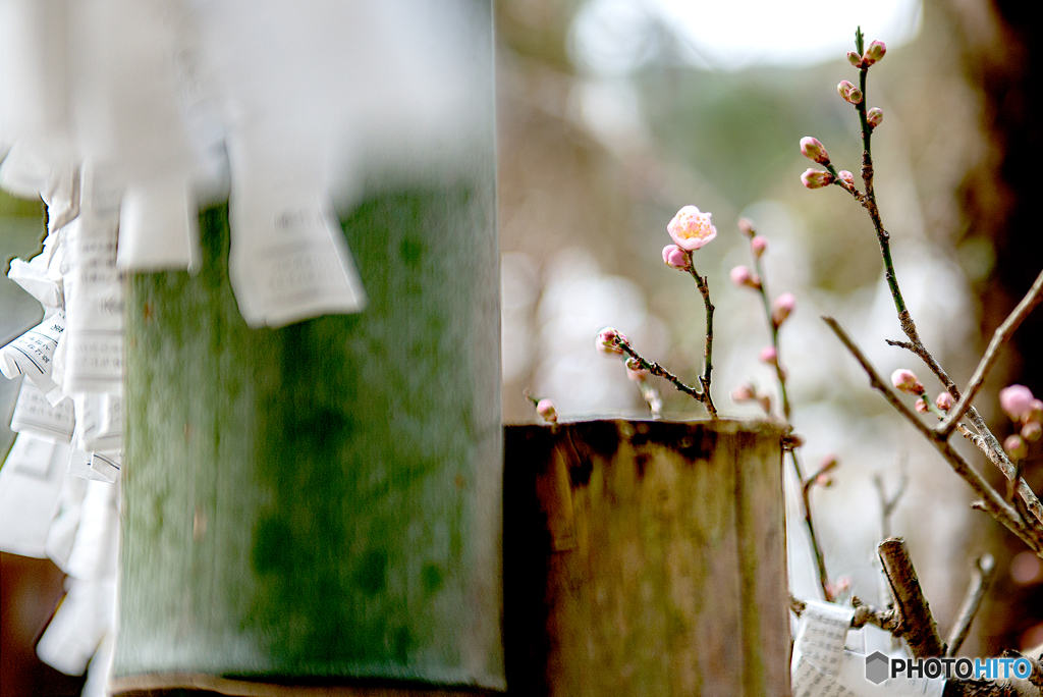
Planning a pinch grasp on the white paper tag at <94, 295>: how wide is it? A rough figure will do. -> 20 mm
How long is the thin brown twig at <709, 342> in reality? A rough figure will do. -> 54 mm
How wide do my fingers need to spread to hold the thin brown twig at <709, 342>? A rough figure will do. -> 3 mm
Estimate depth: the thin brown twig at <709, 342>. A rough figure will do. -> 349 mm
